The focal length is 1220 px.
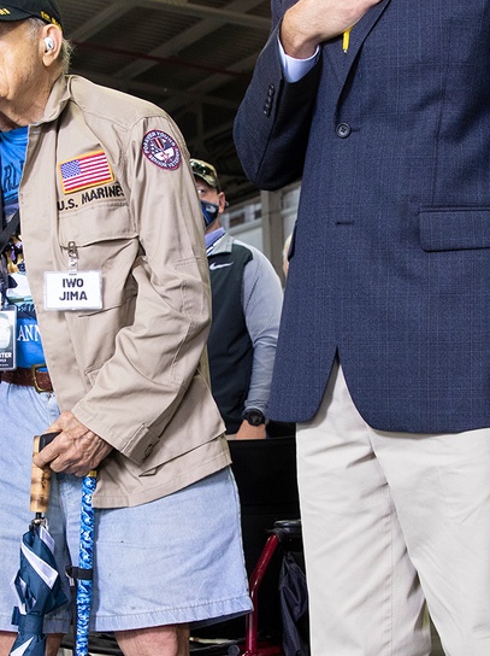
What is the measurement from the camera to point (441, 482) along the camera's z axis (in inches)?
68.4

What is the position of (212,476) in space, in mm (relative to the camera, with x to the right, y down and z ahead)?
(-62, 281, 2293)

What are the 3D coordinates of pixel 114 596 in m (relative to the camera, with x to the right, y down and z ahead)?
(-0.24, 0.49, 2.22)

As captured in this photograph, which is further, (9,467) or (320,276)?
(9,467)

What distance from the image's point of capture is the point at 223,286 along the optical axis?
399cm

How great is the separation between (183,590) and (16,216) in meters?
0.78

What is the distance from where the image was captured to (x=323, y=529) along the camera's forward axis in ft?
6.22

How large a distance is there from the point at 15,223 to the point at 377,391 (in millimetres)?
907

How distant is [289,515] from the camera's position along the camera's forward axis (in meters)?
2.99

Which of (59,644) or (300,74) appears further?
(59,644)

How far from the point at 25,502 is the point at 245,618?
59cm

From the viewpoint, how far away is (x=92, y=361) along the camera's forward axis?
7.32 feet

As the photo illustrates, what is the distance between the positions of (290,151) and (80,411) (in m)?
0.59

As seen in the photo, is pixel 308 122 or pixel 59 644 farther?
pixel 59 644

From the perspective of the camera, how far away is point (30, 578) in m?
2.14

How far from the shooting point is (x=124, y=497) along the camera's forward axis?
2.22m

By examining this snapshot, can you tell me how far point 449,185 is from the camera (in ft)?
5.74

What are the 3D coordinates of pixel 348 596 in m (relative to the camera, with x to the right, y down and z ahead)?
(0.16, 0.41, 1.86)

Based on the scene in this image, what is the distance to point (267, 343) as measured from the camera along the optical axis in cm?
406

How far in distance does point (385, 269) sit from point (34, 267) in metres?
0.75

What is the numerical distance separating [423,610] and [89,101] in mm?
1142
